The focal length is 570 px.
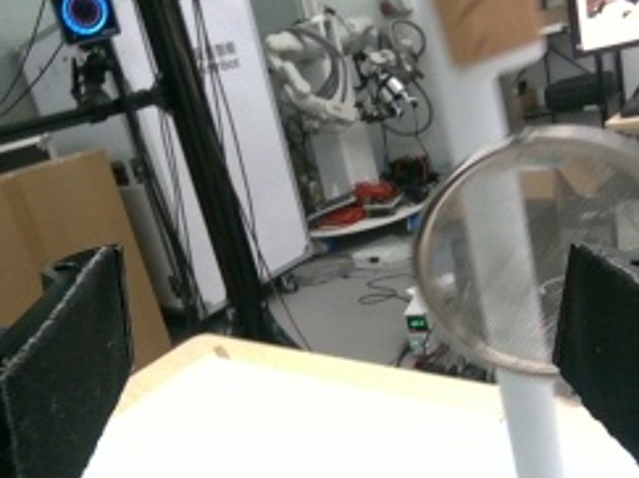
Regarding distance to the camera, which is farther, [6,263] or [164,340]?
[164,340]

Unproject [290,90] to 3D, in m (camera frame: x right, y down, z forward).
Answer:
(-0.150, -0.745, 2.889)

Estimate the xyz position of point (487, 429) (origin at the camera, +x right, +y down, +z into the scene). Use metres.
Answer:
(0.129, 0.148, 0.445)

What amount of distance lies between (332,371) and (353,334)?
57.51 inches

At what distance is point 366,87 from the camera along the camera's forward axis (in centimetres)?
320.1

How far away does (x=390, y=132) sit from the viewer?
10.832 ft

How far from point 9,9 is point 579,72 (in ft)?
9.151

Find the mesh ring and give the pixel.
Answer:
(558, 248)

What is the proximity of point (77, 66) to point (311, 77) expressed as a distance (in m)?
1.892

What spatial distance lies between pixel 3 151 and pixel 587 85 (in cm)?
242.8

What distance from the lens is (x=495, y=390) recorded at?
0.488 m

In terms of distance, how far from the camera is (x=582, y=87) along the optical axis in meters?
2.648

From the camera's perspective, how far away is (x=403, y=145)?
130.09 inches

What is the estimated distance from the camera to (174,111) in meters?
1.457

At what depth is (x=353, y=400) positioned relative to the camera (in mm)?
528

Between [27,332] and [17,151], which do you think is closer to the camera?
[27,332]

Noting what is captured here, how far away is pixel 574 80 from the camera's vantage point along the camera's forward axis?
8.788 ft

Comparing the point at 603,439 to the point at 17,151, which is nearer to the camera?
the point at 603,439
